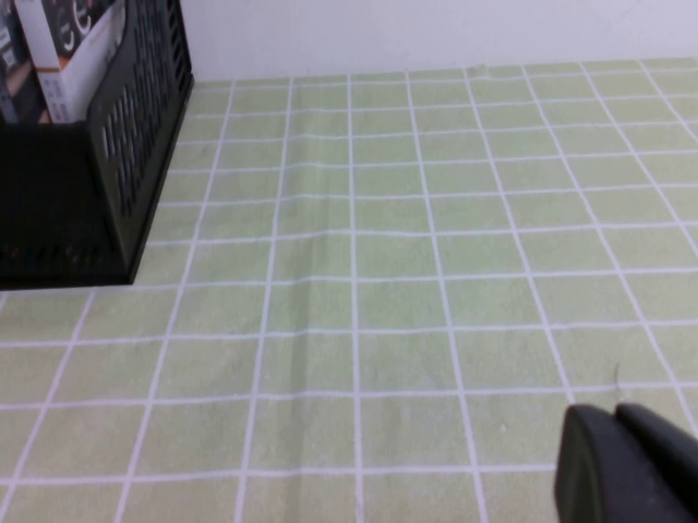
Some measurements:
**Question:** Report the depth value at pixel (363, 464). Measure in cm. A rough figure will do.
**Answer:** 28 centimetres

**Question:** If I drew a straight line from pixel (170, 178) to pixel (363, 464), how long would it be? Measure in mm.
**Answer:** 256 millimetres

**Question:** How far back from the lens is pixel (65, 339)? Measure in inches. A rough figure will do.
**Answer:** 13 inches

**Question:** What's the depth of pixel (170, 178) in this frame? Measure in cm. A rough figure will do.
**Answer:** 45 centimetres

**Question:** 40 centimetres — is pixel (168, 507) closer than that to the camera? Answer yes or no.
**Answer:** Yes

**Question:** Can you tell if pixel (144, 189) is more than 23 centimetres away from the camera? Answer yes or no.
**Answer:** Yes

